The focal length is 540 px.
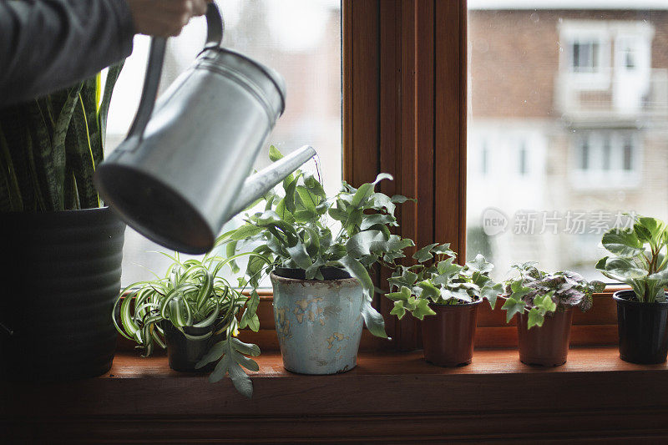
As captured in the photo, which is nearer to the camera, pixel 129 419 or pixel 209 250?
pixel 209 250

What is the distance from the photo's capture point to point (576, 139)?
45.1 inches

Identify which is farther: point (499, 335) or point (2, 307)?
point (499, 335)

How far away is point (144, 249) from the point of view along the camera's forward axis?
1129 millimetres

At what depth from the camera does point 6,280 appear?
854mm

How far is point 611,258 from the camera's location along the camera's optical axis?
3.41 feet

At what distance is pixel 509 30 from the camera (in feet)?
3.66

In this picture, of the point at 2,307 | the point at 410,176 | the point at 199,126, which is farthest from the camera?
the point at 410,176

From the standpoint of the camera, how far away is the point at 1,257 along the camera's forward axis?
33.5 inches

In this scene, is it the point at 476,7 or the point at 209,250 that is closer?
the point at 209,250

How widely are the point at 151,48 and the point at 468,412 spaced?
82 cm

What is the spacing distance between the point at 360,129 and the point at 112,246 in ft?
1.68

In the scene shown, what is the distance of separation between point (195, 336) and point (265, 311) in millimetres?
189

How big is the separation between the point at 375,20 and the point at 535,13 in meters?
0.34

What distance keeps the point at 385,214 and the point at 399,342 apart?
0.88ft

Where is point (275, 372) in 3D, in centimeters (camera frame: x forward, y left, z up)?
(98, 11, -27)

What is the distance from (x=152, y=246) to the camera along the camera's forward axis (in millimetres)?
1130

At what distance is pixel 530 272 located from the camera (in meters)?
1.04

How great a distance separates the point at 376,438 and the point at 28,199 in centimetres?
72

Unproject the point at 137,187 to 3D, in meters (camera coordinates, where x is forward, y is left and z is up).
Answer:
(0.50, 0.18, 0.03)

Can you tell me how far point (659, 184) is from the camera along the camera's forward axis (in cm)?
119

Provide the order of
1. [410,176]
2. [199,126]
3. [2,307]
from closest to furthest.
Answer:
1. [199,126]
2. [2,307]
3. [410,176]

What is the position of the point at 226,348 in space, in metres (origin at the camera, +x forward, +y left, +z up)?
(0.92, 0.18, -0.22)
